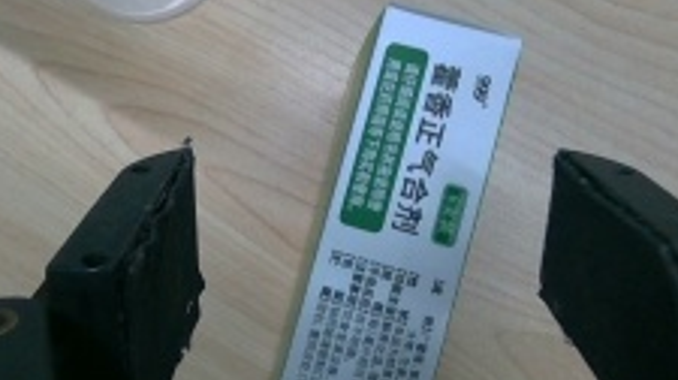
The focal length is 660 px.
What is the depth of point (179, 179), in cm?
9.5
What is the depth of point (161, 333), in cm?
8.3
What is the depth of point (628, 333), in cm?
8.1
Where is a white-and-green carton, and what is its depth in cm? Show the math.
Position in the image: (408, 245)
Edges: (313, 258), (453, 295)
Size in the image = sqrt((453 - 313)^2 + (295 - 258)^2) = 145 px
True size: about 2.7 cm
Depth = focal length * true size / size in the image = 660 * 2.7 / 145 = 12.3 cm
